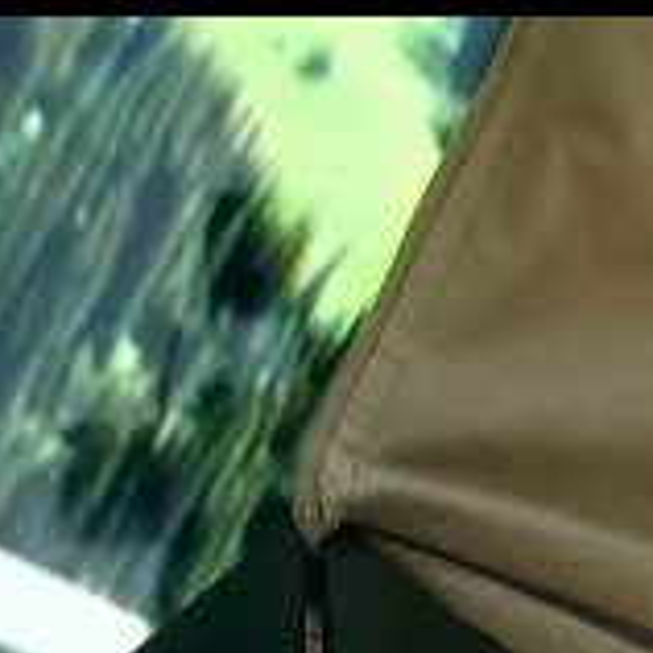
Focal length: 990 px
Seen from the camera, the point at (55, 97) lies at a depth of 24.2cm.
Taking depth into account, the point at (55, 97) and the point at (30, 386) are 7.1cm apart.
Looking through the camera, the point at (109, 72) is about 24.3cm away.
